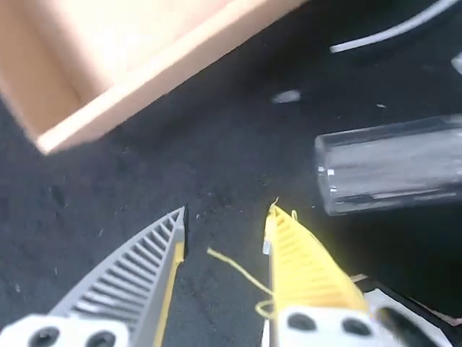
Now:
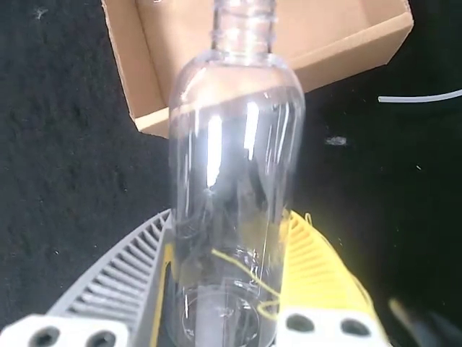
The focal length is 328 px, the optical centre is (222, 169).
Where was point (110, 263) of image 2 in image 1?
on the gripper
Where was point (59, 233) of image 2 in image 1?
[11, 266]
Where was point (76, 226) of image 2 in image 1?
[27, 255]
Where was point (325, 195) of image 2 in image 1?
[287, 160]
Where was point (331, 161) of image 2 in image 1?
[286, 121]
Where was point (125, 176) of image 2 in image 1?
[61, 190]
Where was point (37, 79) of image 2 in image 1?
out of view
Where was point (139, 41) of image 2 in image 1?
[18, 27]
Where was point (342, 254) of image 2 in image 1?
[316, 217]
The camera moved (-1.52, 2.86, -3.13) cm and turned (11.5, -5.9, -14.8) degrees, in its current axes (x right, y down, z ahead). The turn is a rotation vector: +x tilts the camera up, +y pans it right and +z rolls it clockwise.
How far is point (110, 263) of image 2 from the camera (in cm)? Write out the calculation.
In image 1: it moves with the camera, so can't triangulate
Depth by eye ≈ 9.6 cm
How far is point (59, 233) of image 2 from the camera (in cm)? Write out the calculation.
In image 1: (11, 266)
Lens distortion: small
Corrected for the turn = (11, 266) rotated by (-11.5, 5.9, 14.8) degrees = (19, 278)
Parallax in y = 278 − 233 = 45 px
Pixels from centre = 278 − 169 = 109 px
Depth = (focal length × move down − pixels from centre × move ahead) ÷ parallax = (328 × 2.86 − 109 × (-3.13)) ÷ 45 = (938.08 − (-341.17)) ÷ 45 = 1279.25 ÷ 45 = 28.4 cm
